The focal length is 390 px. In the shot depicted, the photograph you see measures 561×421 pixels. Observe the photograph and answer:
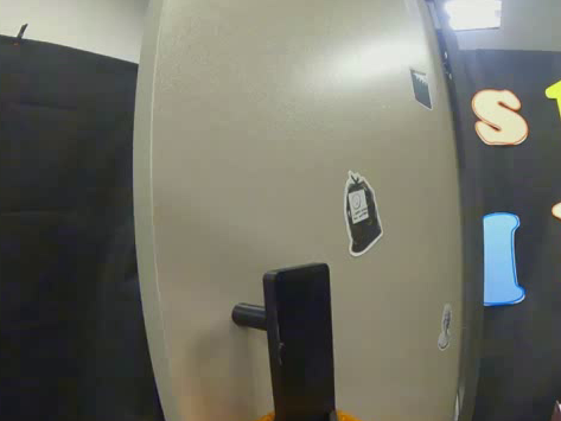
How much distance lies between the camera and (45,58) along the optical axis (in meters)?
1.02

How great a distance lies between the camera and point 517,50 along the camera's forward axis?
1124 millimetres

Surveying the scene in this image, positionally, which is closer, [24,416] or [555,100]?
[24,416]

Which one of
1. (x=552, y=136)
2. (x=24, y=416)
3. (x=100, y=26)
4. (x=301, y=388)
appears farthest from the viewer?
(x=100, y=26)

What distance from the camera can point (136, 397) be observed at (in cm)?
99.3

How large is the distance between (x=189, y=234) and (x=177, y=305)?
0.03 m

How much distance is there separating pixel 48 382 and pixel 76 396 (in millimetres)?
102

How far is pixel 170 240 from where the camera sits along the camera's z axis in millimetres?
128

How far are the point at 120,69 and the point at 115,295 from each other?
954mm

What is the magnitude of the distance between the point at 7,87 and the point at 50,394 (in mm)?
1045

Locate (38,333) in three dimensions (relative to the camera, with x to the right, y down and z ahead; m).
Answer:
(-0.681, 0.366, 0.843)

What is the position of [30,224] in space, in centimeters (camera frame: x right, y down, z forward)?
(-72.4, 2.8, 92.1)

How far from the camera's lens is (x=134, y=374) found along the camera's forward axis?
3.365 ft

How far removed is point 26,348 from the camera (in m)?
0.80

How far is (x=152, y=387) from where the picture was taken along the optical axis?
1050 millimetres

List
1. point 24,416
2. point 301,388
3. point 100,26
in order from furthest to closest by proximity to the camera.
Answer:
point 100,26 → point 24,416 → point 301,388

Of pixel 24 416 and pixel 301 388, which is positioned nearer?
pixel 301 388

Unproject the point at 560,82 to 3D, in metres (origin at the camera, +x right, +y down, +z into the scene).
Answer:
(0.979, -0.553, 1.010)

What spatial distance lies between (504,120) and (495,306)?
68.7 cm

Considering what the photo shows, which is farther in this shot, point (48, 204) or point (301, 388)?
point (48, 204)

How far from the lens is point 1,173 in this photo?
0.87m

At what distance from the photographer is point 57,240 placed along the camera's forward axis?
979 mm

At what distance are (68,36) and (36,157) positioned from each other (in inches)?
36.24
